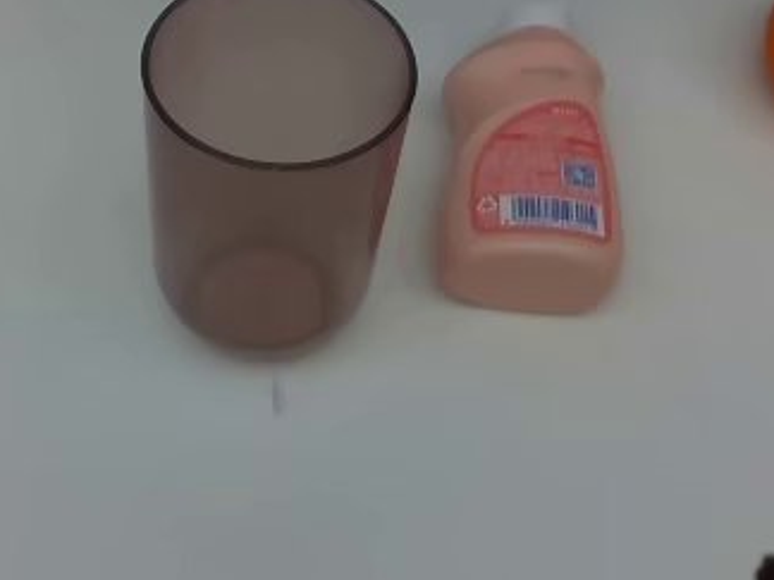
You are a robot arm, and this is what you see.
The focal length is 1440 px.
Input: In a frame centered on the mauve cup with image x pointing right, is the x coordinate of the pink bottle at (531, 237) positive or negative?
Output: positive
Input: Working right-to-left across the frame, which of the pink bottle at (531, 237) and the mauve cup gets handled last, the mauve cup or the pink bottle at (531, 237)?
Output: the mauve cup
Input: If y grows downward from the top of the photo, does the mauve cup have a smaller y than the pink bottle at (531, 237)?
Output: yes
